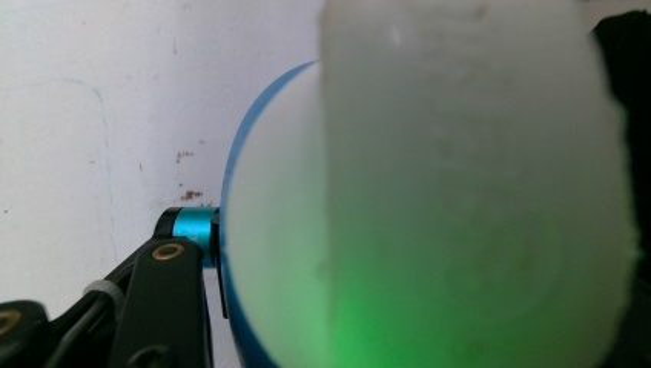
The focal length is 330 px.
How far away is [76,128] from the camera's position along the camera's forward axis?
0.268 metres

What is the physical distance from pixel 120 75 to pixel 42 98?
2.56 inches

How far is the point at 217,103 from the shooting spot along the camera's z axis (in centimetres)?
27.3

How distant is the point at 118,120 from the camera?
0.884 ft

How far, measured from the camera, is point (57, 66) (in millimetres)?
277

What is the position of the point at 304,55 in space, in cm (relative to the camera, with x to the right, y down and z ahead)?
(-1.8, -10.9, 28.2)

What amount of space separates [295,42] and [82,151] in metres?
0.195

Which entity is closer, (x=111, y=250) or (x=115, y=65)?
(x=111, y=250)

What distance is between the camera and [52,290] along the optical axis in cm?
24.5

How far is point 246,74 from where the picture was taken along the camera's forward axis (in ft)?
0.912

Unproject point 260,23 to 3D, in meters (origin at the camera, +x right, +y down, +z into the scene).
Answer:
(-0.057, -0.139, 0.287)

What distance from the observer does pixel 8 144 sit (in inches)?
10.41

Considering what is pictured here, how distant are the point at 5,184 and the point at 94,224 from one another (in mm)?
79

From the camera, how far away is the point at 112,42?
0.925 feet

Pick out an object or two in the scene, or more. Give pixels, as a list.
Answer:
- cap [467,184]

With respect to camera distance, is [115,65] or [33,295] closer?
[33,295]
